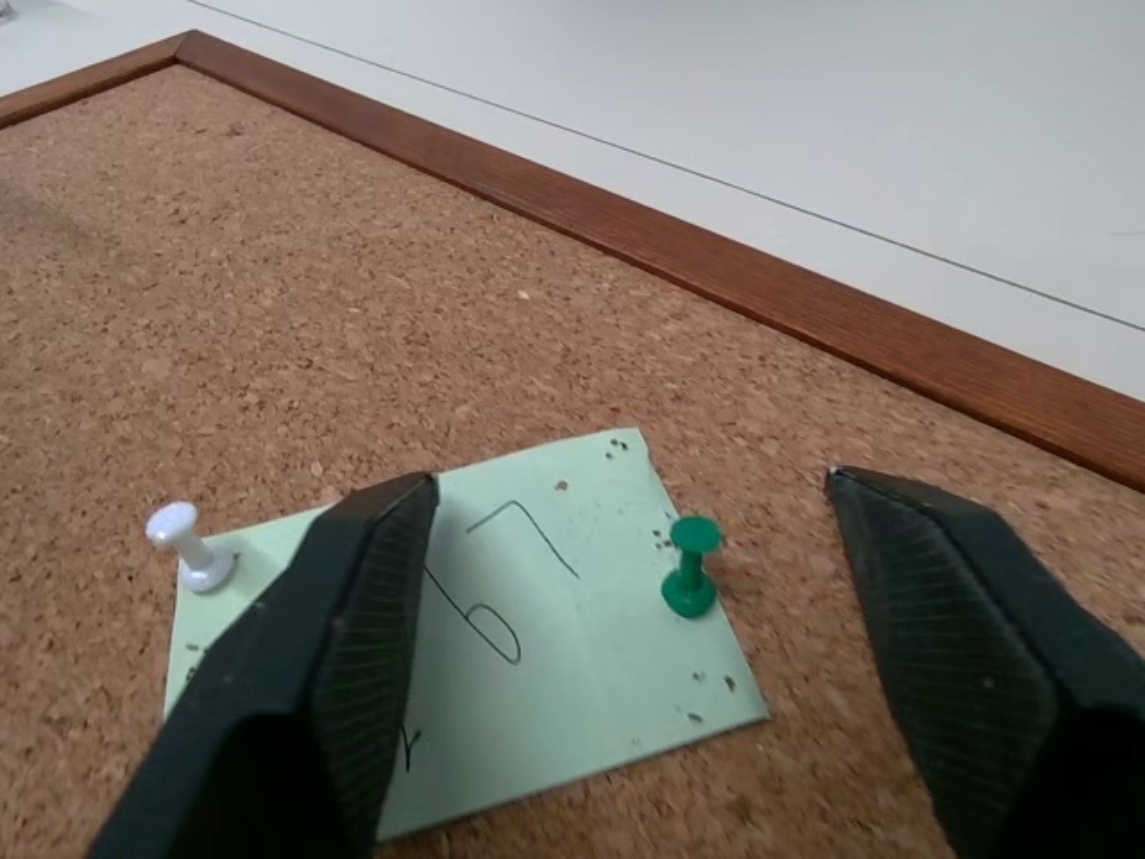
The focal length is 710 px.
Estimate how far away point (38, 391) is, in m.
0.13
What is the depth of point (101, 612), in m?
0.10
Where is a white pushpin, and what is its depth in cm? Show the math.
Pixel: (204, 568)
Endpoints: (159, 509), (220, 584)
Size in the image = sqrt((220 - 159)^2 + (584 - 509)^2) = 97 px
Physical size: about 1.4 cm
Depth = focal length * physical size / size in the image = 710 * 1.4 / 97 = 10.2 cm
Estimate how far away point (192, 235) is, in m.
0.17
